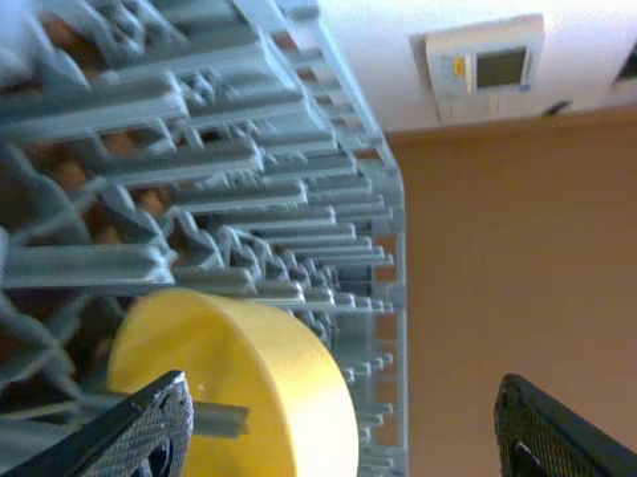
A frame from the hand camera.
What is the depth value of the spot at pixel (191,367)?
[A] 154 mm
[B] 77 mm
[A] 154 mm

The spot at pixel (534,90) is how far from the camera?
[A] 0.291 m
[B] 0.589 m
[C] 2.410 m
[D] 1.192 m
[B] 0.589 m

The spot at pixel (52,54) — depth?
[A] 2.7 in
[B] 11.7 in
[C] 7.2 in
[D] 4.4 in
[C] 7.2 in

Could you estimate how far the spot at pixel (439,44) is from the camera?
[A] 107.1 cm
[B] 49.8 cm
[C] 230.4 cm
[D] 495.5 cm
[B] 49.8 cm

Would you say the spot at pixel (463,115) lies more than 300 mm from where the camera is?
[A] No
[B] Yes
[B] Yes

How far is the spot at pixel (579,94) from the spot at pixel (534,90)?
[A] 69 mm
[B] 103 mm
[A] 69 mm

